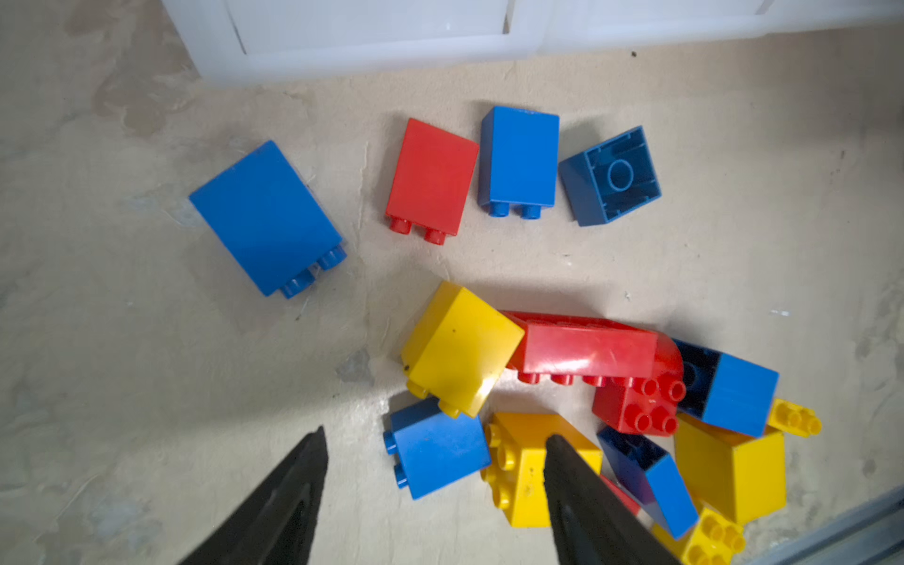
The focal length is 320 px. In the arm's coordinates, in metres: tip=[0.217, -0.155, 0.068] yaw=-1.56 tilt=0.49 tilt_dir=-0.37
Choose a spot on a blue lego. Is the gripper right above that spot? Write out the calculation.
Blue lego: at (259, 206)
Where the gripper would land: (410, 386)
Offset right in the image ~ -0.054 m
Offset up in the image ~ 0.072 m
Image right, in the arm's axes = (cos(yaw), sin(yaw)) = (cos(-1.56), sin(-1.56)) = (0.011, -1.000)
Image up, in the arm's axes = (-sin(yaw), cos(yaw)) = (1.000, 0.011)
Move = offset right * image right + offset up * image up = -0.054 * (0.011, -1.000) + 0.072 * (1.000, 0.011) = (0.071, 0.055) m
Target = tip + move = (0.217, -0.155) + (0.071, 0.055) = (0.288, -0.100) m
Length of the move = sqrt(0.071**2 + 0.055**2) = 0.090 m
Lined up (within 0.02 m)? 0.090 >= 0.02, so no
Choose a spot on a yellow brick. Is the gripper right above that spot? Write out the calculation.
Yellow brick: at (463, 342)
Where the gripper would land: (410, 386)
Offset right in the image ~ 0.017 m
Offset up in the image ~ 0.026 m
Image right, in the arm's axes = (cos(yaw), sin(yaw)) = (cos(-1.56), sin(-1.56)) = (0.011, -1.000)
Image up, in the arm's axes = (-sin(yaw), cos(yaw)) = (1.000, 0.011)
Move = offset right * image right + offset up * image up = 0.017 * (0.011, -1.000) + 0.026 * (1.000, 0.011) = (0.026, -0.017) m
Target = tip + move = (0.217, -0.155) + (0.026, -0.017) = (0.243, -0.172) m
Length of the move = sqrt(0.026**2 + (-0.017)**2) = 0.031 m
Lined up (within 0.02 m)? 0.031 >= 0.02, so no
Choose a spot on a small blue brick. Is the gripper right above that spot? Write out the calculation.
Small blue brick: at (645, 467)
Where the gripper would land: (410, 386)
Offset right in the image ~ 0.107 m
Offset up in the image ~ -0.035 m
Image right, in the arm's axes = (cos(yaw), sin(yaw)) = (cos(-1.56), sin(-1.56)) = (0.011, -1.000)
Image up, in the arm's axes = (-sin(yaw), cos(yaw)) = (1.000, 0.011)
Move = offset right * image right + offset up * image up = 0.107 * (0.011, -1.000) + (-0.035) * (1.000, 0.011) = (-0.034, -0.107) m
Target = tip + move = (0.217, -0.155) + (-0.034, -0.107) = (0.183, -0.262) m
Length of the move = sqrt((-0.034)**2 + (-0.107)**2) = 0.112 m
Lined up (within 0.02 m)? 0.112 >= 0.02, so no
